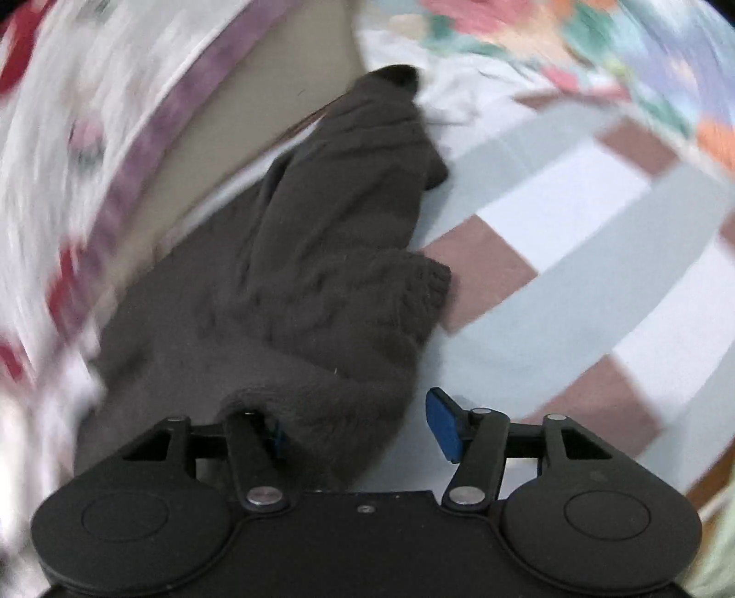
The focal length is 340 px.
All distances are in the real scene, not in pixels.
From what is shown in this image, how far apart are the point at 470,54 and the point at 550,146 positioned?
0.188m

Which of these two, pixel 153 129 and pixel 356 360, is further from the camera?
pixel 153 129

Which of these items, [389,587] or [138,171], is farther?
[138,171]

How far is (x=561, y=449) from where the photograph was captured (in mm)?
71

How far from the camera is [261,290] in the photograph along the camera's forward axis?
18.0 centimetres

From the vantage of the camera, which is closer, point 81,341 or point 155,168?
point 155,168

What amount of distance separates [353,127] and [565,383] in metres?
0.195

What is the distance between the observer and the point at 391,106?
0.652ft

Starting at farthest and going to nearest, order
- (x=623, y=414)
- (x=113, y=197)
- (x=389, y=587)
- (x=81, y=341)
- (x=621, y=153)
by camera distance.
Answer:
(x=81, y=341) → (x=113, y=197) → (x=621, y=153) → (x=623, y=414) → (x=389, y=587)

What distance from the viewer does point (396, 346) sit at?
0.158 m

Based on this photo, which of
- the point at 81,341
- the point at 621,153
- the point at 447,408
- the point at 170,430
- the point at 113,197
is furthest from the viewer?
the point at 81,341

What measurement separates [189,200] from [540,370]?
0.460 meters

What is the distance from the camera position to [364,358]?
0.499 feet

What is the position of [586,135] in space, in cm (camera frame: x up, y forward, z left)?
(15.5, 21.3, -18.3)

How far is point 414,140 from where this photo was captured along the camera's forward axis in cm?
20.3

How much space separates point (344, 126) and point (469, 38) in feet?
0.942

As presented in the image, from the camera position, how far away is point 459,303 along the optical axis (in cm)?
19.8

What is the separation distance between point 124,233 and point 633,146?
596 mm

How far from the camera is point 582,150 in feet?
0.685

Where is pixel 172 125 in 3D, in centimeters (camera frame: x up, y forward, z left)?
(23.3, 31.7, 22.8)

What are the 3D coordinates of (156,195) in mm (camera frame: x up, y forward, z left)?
(170, 384, 280)

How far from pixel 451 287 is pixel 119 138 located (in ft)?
1.367

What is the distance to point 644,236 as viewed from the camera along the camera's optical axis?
16.2 centimetres
